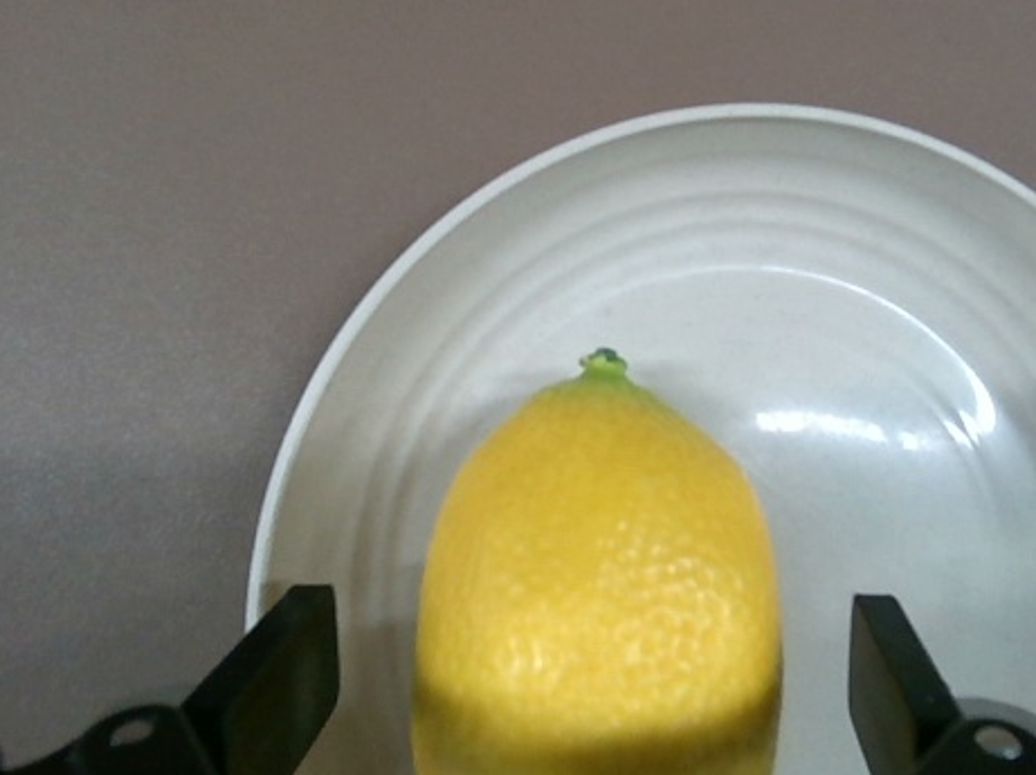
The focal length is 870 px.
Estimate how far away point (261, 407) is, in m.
0.18
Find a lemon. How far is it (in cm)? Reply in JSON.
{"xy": [601, 668], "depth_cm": 12.0}
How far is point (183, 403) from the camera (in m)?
0.18
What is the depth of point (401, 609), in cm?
16.9
